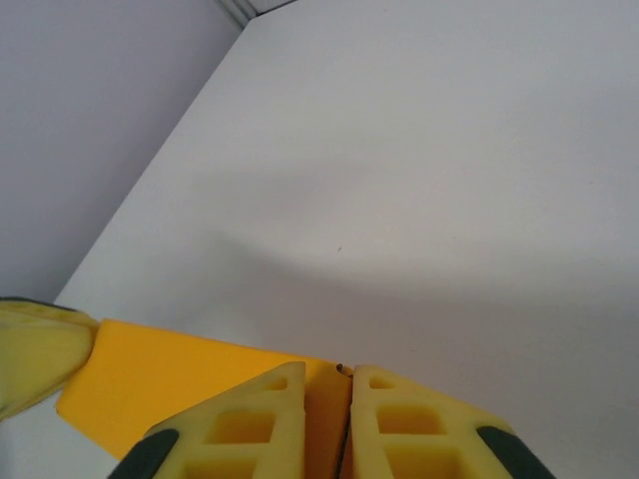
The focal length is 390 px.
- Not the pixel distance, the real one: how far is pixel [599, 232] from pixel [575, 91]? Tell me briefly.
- ~3.5 inches
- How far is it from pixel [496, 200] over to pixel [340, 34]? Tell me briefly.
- I'd say 11.6 inches.
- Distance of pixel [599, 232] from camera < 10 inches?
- yes
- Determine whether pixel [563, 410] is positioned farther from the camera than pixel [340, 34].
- no
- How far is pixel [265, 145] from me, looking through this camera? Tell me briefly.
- Close to 14.9 inches.
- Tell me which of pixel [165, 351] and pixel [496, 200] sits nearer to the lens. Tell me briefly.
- Pixel [165, 351], I think.
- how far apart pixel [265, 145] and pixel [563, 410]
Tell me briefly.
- Roughly 12.5 inches in a straight line.
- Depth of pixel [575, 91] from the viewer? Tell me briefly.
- The depth is 8.1 inches.
